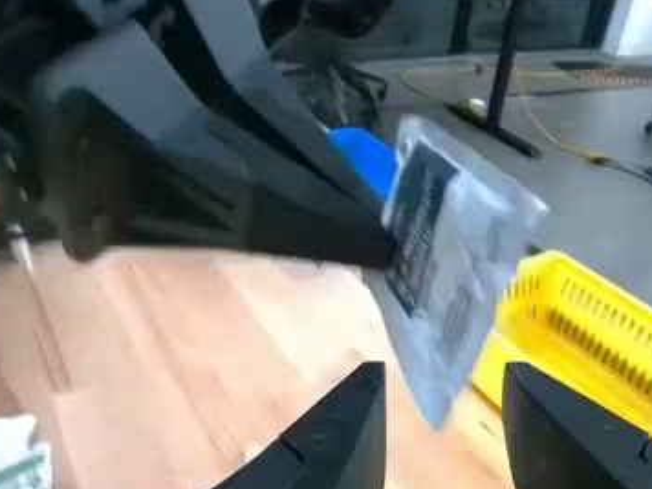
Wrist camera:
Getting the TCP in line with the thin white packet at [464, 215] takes 0.2 centimeters right and 2.8 centimeters up.
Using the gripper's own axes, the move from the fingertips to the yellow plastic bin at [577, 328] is 11.7 centimeters right, 12.2 centimeters down and 28.6 centimeters forward.
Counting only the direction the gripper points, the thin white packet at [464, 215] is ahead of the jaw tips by 1.3 centimeters.
